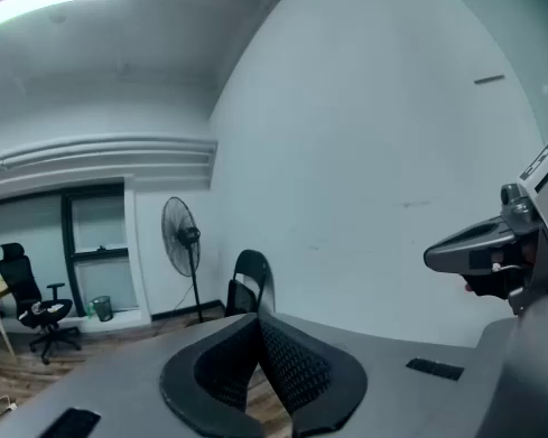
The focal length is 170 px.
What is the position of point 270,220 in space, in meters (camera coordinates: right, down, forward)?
(-0.019, 0.006, 0.982)

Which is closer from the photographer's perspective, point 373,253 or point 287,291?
point 373,253

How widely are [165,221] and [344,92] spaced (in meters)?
1.622

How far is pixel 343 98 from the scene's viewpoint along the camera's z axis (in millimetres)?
548

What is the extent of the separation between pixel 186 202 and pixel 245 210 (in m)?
1.121

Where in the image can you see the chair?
(249,281)

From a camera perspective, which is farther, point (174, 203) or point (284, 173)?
point (174, 203)

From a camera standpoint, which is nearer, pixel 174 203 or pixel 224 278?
pixel 174 203

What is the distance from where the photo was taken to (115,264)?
1569mm

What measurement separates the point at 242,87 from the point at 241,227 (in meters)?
1.149

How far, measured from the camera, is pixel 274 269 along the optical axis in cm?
97.6

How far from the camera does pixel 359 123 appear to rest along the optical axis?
518mm

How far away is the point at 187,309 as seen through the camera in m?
1.826

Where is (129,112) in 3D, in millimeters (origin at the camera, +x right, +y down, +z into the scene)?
(-1686, -1336, 1452)

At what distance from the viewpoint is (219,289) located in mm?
2059

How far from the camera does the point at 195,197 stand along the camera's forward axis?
2004 millimetres

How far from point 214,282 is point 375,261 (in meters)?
2.048

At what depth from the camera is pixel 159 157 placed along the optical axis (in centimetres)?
170.0
